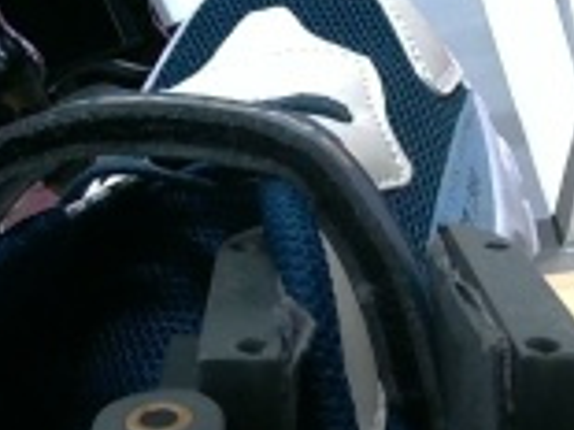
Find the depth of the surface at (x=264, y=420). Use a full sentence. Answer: The scene depth at the surface at (x=264, y=420) is 7.4 centimetres.
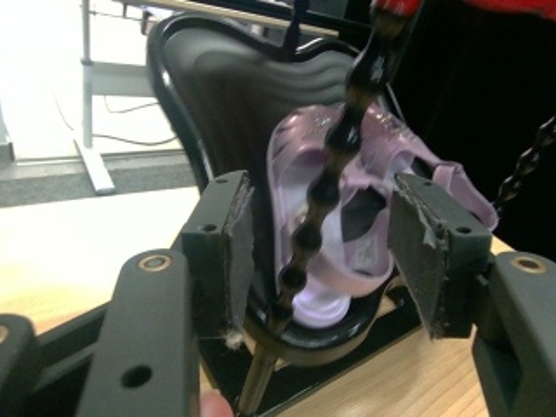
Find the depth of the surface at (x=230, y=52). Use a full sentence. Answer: The scene depth at the surface at (x=230, y=52) is 34.2 centimetres.
